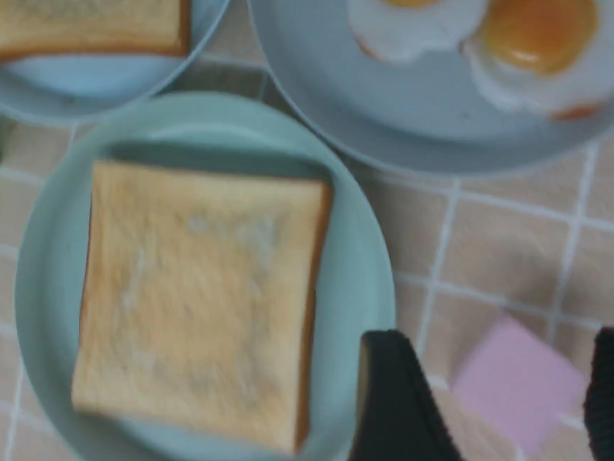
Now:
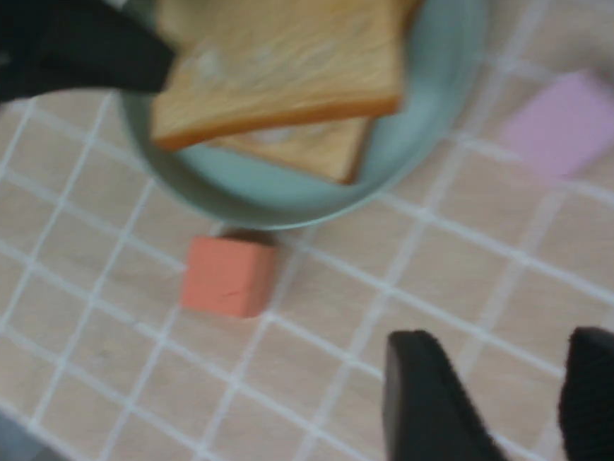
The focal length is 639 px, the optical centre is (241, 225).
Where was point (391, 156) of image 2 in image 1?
[339, 395]
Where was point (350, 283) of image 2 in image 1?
out of view
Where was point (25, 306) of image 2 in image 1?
out of view
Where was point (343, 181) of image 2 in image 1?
[292, 439]
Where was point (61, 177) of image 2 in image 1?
out of view
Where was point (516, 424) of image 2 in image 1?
out of view
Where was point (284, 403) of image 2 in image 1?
out of view
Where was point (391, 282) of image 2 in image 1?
out of view
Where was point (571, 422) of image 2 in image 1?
on the gripper
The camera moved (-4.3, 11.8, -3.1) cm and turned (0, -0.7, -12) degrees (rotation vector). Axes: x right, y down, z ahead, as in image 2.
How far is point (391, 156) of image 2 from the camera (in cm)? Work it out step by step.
Same point in image 1: (339, 395)
Lens distortion: small
Corrected for the turn = (339, 395) rotated by (0, 0.7, 12) degrees = (309, 413)
Parallax in y = 413 − 156 = 257 px
Pixels from centre = 413 − 225 = 188 px
Depth = (focal length × move down − pixels from centre × move ahead) / parallax = (639 × 11.8 − 188 × (-3.1)) / 257 = (7540.2 − (-582.8)) / 257 = 8123 / 257 = 31.6 cm
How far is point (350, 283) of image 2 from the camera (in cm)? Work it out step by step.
Same point in image 1: out of view, so can't triangulate
Depth ≈ 32.4 cm
